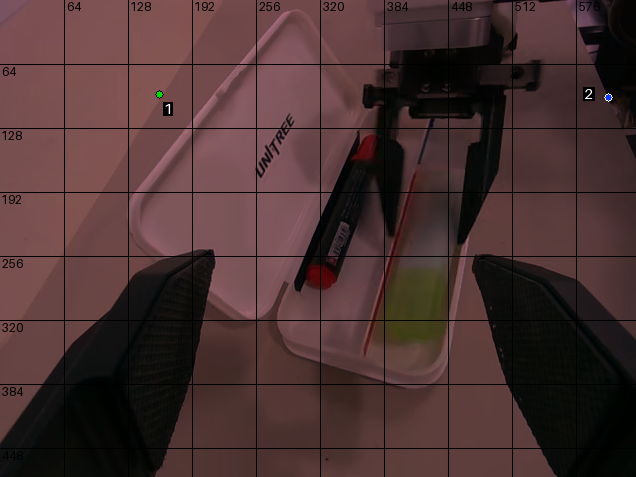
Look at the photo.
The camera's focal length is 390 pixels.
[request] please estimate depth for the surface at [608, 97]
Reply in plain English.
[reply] The image puts the surface at [608, 97] at a depth of 28.6 centimeters.
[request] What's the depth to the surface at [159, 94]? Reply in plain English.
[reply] The surface at [159, 94] appears at a camera distance of 41.5 centimeters.
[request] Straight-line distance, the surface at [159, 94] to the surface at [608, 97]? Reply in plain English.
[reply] The distance separating the surface at [159, 94] and the surface at [608, 97] is roughly 40.7 centimeters.
